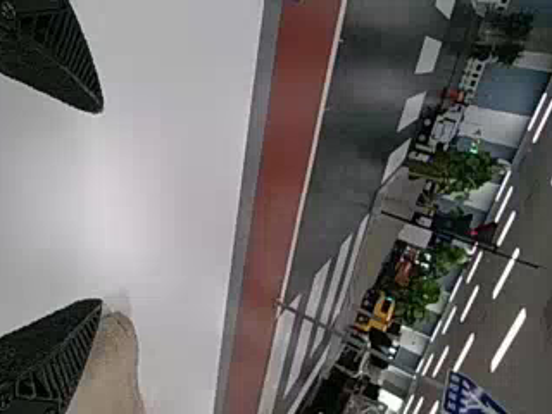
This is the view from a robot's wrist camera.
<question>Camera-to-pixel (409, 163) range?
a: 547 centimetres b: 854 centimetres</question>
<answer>b</answer>
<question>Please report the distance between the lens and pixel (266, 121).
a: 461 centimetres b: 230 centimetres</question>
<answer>b</answer>
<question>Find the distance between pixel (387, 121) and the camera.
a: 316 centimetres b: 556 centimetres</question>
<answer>b</answer>
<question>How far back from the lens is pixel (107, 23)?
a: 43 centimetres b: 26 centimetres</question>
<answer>b</answer>
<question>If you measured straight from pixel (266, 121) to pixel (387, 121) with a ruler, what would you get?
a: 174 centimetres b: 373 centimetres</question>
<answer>b</answer>
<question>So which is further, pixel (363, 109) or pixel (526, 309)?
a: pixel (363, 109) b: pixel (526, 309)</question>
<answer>b</answer>
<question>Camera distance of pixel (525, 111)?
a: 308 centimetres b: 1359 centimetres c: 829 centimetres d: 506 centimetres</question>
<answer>b</answer>
